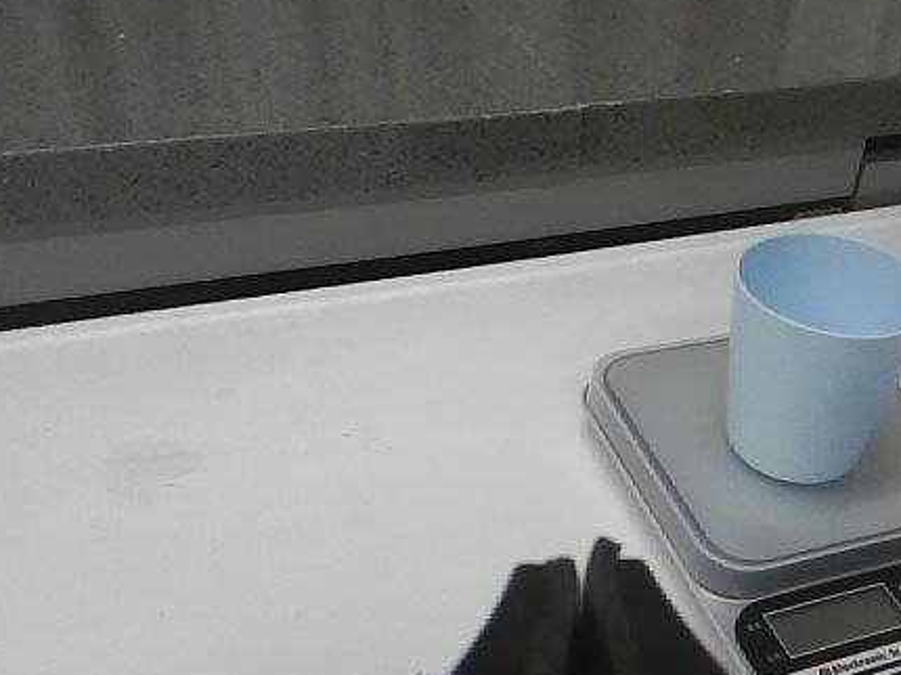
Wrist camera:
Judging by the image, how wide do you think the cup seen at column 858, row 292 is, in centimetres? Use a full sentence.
The true width of the cup seen at column 858, row 292 is 6.8 centimetres.
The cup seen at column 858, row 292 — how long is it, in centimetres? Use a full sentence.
Judging from the image, the cup seen at column 858, row 292 is about 10.0 centimetres long.
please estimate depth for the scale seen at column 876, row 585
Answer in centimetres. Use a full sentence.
The scale seen at column 876, row 585 appears at a camera distance of 40.1 centimetres.
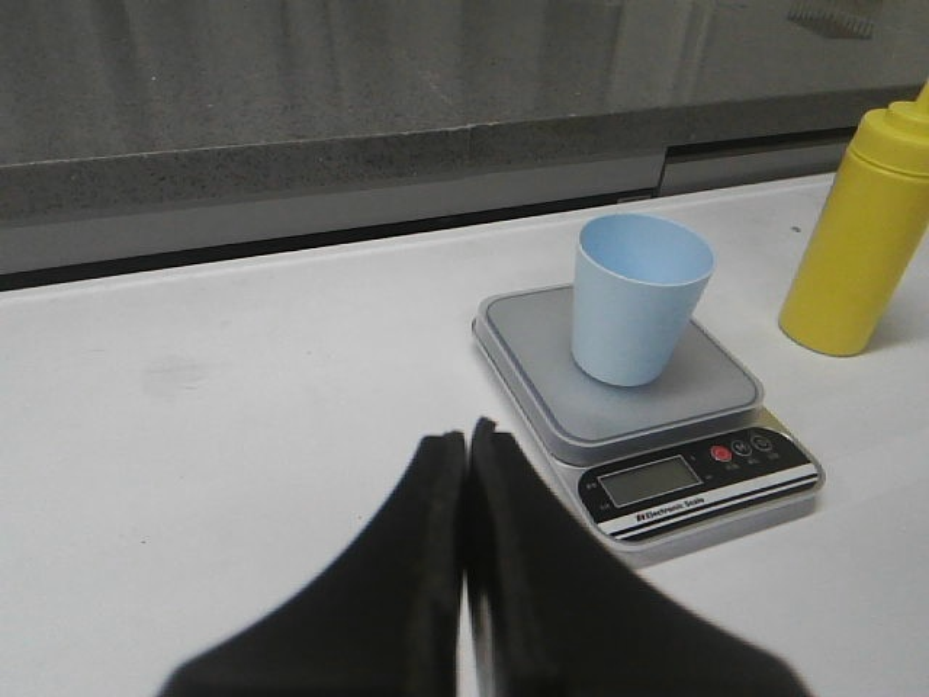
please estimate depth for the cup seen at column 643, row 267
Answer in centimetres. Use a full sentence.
The cup seen at column 643, row 267 appears at a camera distance of 43.1 centimetres.
